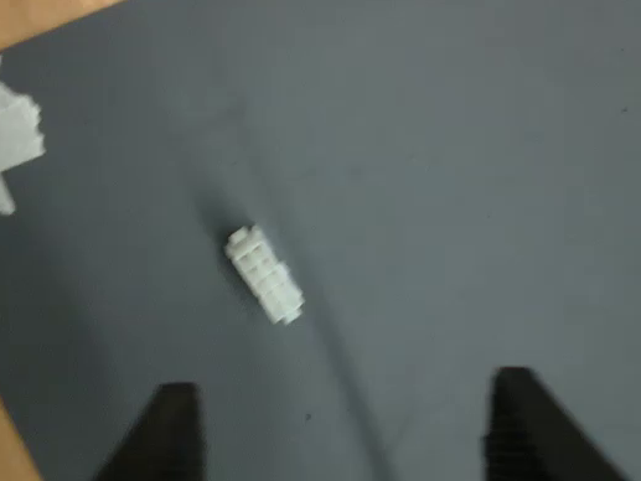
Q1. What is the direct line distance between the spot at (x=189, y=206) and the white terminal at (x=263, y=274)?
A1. 1.4 inches

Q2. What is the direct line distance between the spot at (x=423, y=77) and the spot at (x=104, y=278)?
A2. 4.6 inches

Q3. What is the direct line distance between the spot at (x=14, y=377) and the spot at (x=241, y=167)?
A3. 3.7 inches

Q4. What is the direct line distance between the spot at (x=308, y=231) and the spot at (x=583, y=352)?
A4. 4.0 inches

